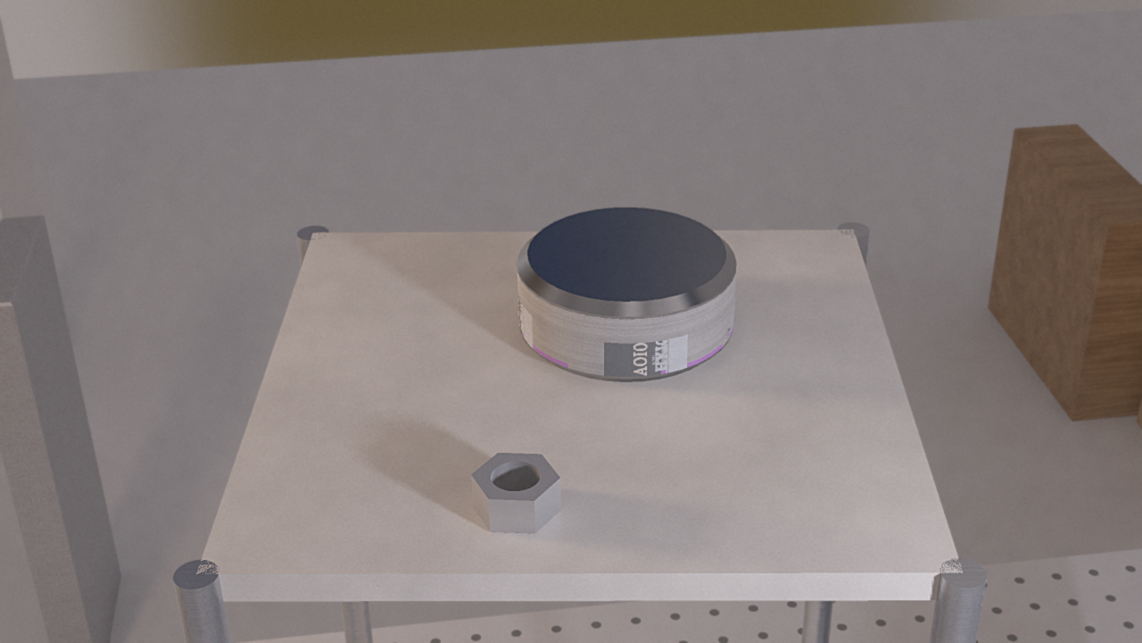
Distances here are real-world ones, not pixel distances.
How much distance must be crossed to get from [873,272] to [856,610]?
99.24 inches

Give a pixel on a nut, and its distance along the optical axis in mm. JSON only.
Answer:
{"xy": [516, 492], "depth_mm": 490}

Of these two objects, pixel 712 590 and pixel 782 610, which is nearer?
pixel 712 590

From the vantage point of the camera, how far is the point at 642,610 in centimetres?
134.2

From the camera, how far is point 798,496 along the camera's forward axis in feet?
1.670

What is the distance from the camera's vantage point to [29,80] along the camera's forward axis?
4957mm

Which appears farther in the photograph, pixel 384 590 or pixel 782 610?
pixel 782 610

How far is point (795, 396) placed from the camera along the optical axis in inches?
22.06

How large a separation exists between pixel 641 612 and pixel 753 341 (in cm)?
78.6

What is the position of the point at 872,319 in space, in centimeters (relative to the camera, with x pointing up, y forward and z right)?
(0.1, 60.7, 12.1)

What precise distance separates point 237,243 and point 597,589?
11.814 feet

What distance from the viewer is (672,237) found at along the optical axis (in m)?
0.594

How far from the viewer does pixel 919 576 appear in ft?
1.560

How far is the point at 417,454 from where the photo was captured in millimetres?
533

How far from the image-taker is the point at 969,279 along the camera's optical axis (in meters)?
3.746

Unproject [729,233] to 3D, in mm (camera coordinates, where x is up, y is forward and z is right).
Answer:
(39, 672, 70)

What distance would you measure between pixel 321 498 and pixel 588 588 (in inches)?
3.87

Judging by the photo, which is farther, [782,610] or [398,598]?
[782,610]
